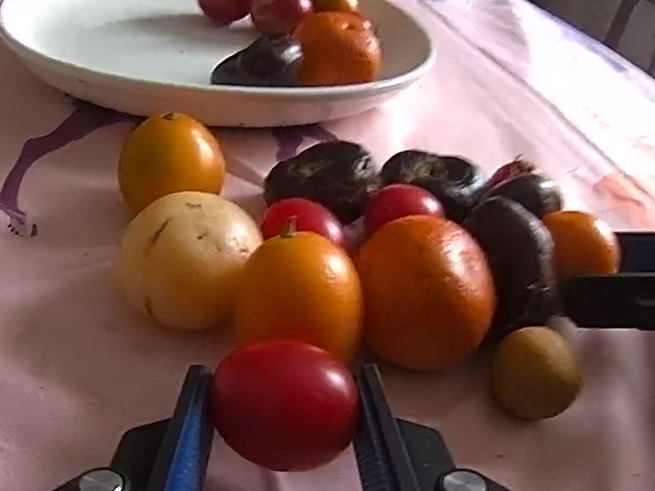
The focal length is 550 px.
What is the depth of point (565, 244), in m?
0.168
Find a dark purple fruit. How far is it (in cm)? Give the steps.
Location: (334, 175)
Endpoints: (277, 164), (376, 190)
Span in pixels = √((376 - 277)² + (190 - 164)²) = 102 px
Actual span ≈ 3.8 cm
Depth = focal length × actual span / span in pixels = 550 × 3.8 / 102 = 20.5 cm
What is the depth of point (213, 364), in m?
0.150
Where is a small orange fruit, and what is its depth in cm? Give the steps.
Location: (300, 291)
Endpoints: (240, 283), (361, 302)
Span in pixels = √((361 - 240)² + (302 - 283)²) = 122 px
Actual span ≈ 3.1 cm
Depth = focal length × actual span / span in pixels = 550 × 3.1 / 122 = 14.0 cm
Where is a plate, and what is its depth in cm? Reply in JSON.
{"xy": [118, 31], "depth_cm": 31.1}
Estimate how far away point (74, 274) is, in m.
0.167
